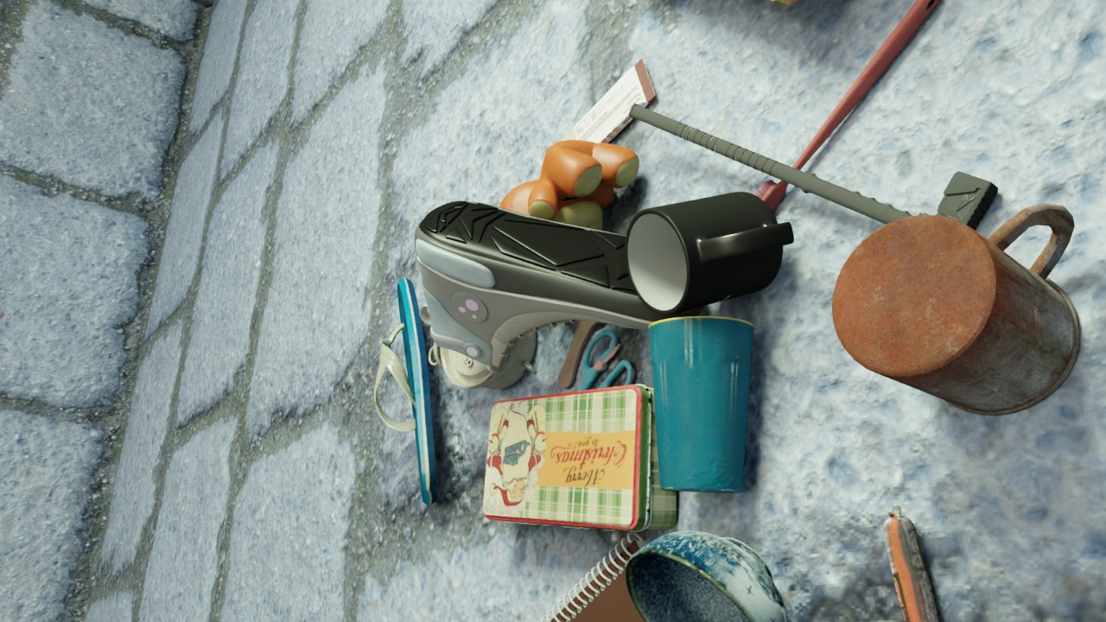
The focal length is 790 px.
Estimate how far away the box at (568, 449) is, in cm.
68.6
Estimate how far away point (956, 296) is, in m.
0.382
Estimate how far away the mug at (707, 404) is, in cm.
58.1
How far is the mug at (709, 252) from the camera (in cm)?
57.3
